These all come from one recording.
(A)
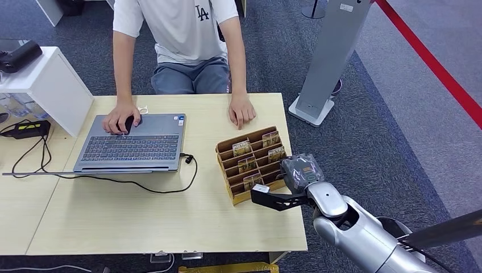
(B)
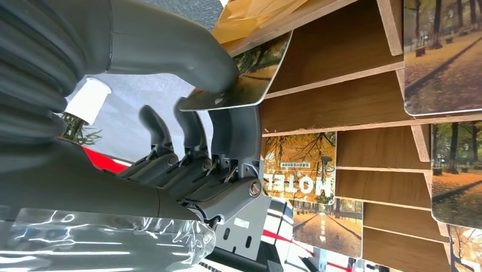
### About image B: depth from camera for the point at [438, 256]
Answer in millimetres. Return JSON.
{"result_mm": 163}

